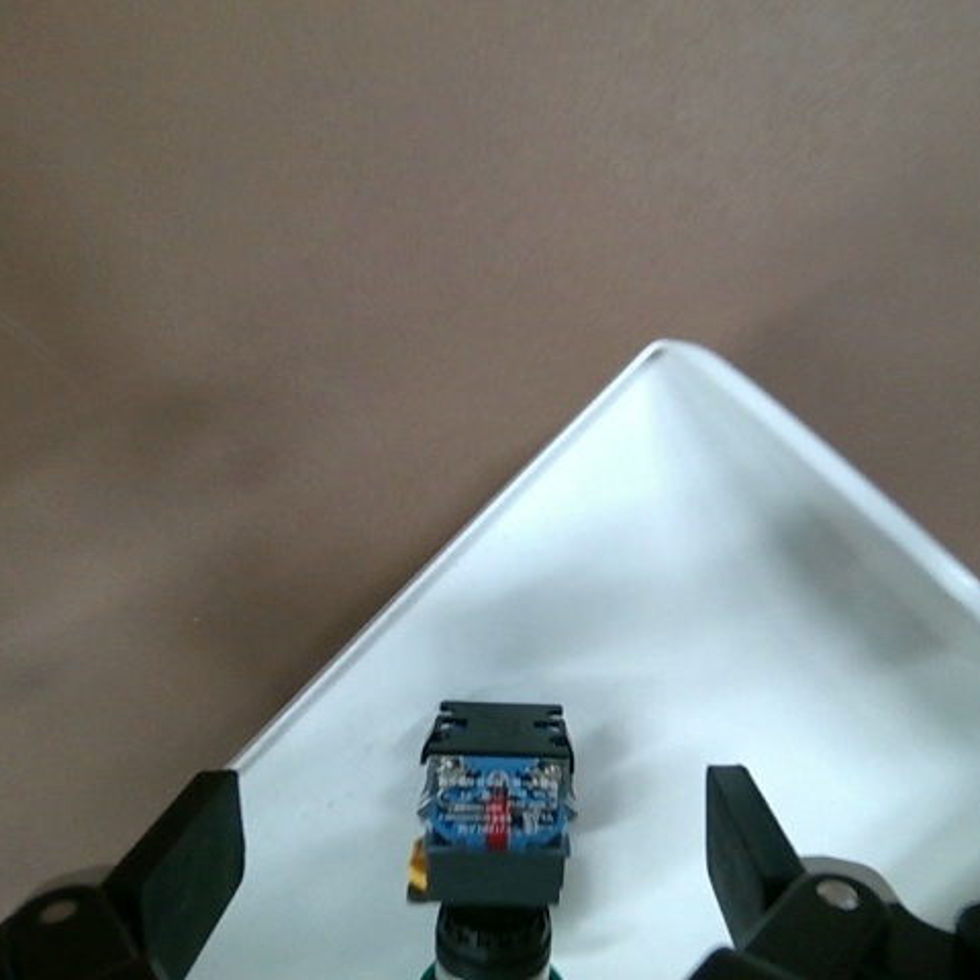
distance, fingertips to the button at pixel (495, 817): 22mm
